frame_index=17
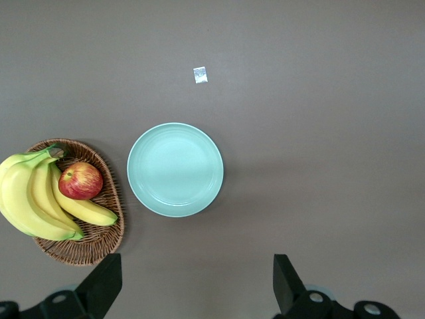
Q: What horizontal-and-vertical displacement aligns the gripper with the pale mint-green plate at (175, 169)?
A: Centering the claw on the pale mint-green plate at (175, 169) means moving it 7.3cm to the left and 1.3cm up.
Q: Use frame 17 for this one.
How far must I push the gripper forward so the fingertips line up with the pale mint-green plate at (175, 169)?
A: The forward distance from the fingertips along the gripper's pointing direction to the pale mint-green plate at (175, 169) is 38.4cm.
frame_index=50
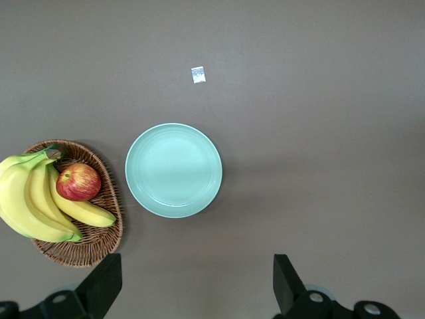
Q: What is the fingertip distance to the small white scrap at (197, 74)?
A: Distance from the fingertips to the small white scrap at (197, 74): 42.1cm.
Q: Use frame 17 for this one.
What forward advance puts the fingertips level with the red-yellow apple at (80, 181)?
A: For the fingertips to be even with the red-yellow apple at (80, 181), the arm must advance 31.5cm.
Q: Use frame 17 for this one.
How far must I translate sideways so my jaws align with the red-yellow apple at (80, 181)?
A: Relative to the jaws, the side-to-side position of the red-yellow apple at (80, 181) is 24.0cm to the left.
